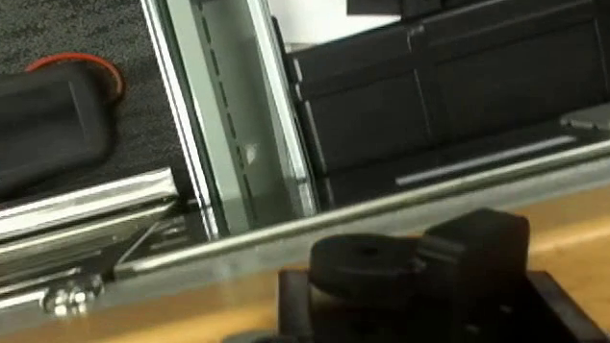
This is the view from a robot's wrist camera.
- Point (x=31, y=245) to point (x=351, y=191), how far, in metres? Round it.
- about 0.22 m
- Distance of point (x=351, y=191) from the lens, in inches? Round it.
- about 11 in
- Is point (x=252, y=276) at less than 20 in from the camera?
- yes
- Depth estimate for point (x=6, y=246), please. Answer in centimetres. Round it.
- about 41 cm
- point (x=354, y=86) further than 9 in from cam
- yes
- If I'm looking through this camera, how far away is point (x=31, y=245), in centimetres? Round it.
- about 41 cm
